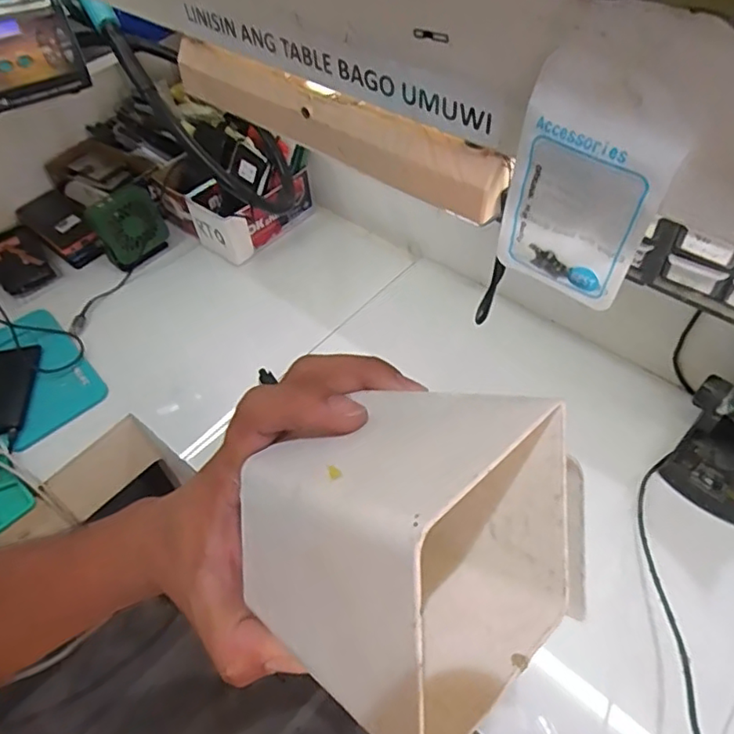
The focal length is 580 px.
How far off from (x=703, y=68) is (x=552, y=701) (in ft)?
1.800

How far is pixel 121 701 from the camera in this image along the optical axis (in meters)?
1.253

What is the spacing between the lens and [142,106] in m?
1.000

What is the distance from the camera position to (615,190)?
0.959 ft

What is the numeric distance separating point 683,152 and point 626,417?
0.576 metres

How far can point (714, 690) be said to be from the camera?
1.775ft

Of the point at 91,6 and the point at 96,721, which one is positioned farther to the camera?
the point at 96,721

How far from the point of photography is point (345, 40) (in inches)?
14.43

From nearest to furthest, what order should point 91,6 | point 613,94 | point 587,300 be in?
point 613,94 → point 587,300 → point 91,6

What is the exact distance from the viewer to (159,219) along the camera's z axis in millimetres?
929

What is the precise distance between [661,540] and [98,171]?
3.328 feet

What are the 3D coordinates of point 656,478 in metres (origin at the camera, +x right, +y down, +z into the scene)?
(0.330, 0.126, 0.663)

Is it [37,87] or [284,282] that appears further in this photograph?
[284,282]

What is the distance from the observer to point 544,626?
0.156 meters

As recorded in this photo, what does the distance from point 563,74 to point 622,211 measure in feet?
0.243

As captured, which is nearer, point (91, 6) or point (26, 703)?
point (91, 6)

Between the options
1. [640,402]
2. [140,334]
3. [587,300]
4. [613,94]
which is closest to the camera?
[613,94]

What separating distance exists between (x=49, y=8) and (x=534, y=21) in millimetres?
643

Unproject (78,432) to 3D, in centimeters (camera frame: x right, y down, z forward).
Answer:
(-38.3, 8.7, 77.2)

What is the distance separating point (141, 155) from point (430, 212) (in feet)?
1.676

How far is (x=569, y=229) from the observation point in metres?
0.333

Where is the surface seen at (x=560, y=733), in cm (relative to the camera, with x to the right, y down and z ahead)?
(17.8, 33.7, 53.8)

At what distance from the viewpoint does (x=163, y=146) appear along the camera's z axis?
0.945 meters
